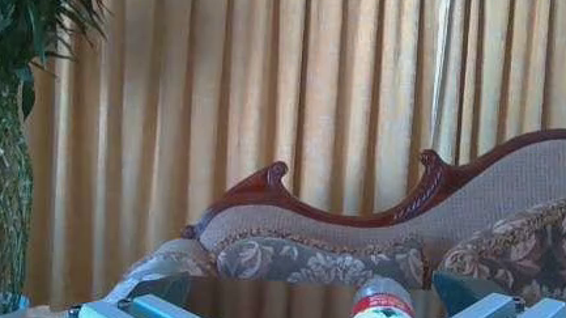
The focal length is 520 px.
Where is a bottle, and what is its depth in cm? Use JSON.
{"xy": [382, 300], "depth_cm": 52.8}
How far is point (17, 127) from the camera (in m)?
1.818
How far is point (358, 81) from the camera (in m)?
2.407
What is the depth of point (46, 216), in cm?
244.9
